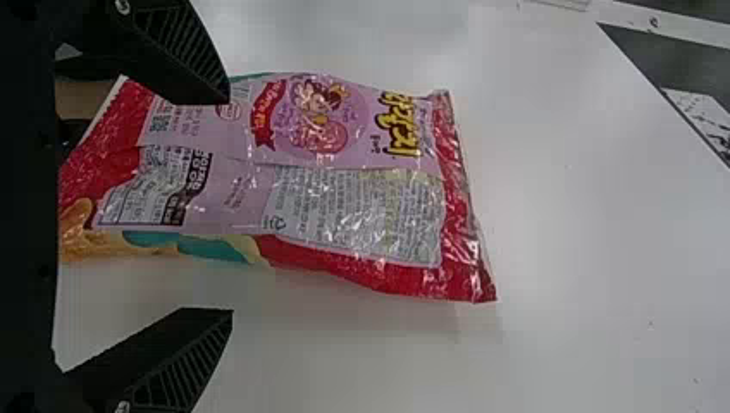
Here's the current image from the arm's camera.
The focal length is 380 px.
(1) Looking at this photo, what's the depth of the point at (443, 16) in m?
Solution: Around 0.496 m.
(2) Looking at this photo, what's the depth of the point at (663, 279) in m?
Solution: Around 0.279 m.
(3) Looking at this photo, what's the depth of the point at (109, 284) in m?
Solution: Around 0.211 m.
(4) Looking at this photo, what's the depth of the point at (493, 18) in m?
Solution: Around 0.526 m.
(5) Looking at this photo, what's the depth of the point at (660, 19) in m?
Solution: Around 3.208 m.
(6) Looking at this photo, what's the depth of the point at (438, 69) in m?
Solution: Around 0.408 m.
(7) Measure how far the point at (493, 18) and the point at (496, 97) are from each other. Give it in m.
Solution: They're about 0.204 m apart.
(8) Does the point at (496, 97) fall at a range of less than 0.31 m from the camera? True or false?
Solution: false
